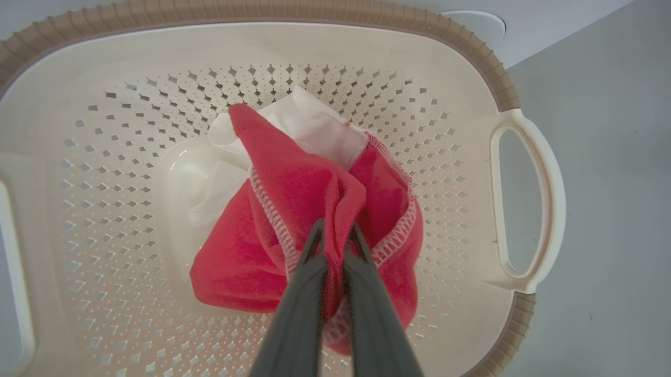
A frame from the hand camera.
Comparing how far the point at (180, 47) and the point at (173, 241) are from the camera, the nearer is the point at (180, 47).
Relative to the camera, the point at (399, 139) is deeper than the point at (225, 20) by 0.050m.
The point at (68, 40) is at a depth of 0.131m.
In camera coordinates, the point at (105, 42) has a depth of 0.140m.
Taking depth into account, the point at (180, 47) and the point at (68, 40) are 0.058m apart.
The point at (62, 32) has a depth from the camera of 0.126m.
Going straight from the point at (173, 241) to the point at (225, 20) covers 0.196m.
